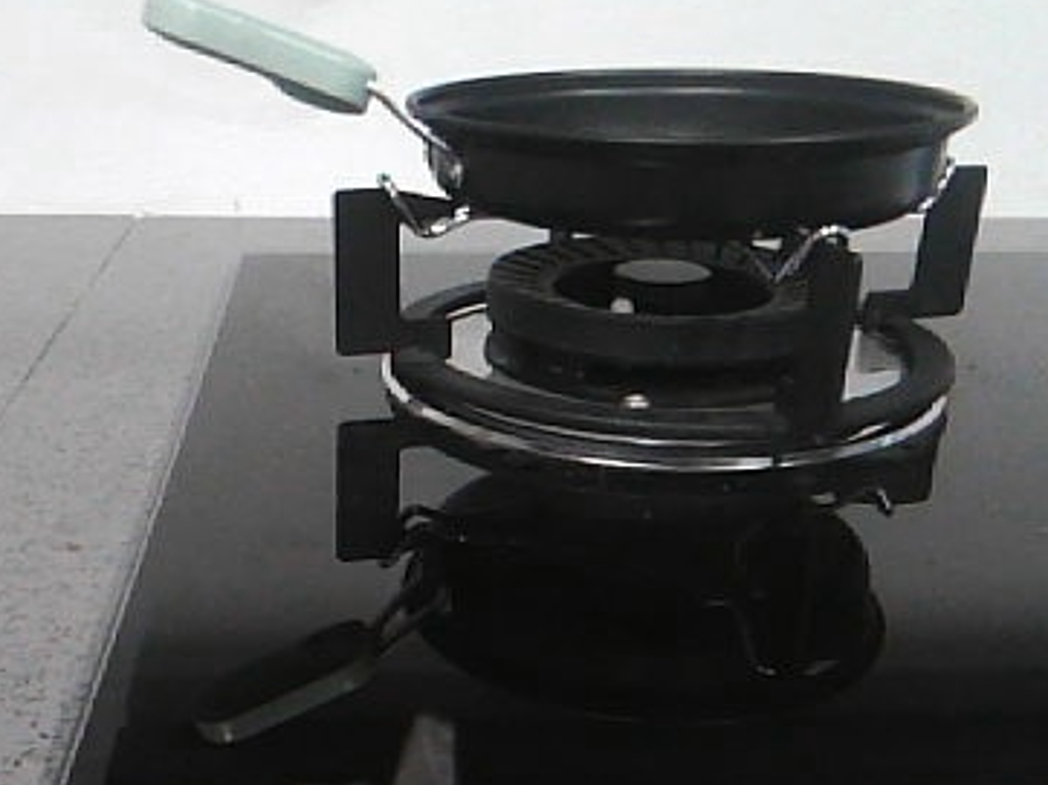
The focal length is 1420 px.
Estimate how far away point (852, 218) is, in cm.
37.0
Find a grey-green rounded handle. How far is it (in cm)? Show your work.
Position in the image: (314, 70)
Edges: (146, 5), (369, 94)
Apparent span = √((369 − 146)² + (94 − 5)²) = 240 px
Physical span ≈ 6.3 cm
Distance from the camera = focal length × physical span ÷ apparent span = 1420 × 6.3 ÷ 240 = 37.3 cm
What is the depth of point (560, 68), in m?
0.681
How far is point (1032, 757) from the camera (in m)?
0.266
